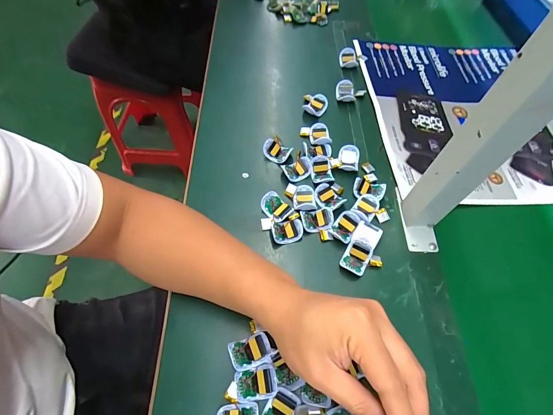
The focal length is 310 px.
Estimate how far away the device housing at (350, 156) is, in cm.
46.3
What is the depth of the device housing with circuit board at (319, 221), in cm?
41.3
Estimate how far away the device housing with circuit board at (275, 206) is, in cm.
41.8
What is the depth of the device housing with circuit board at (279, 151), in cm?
47.1
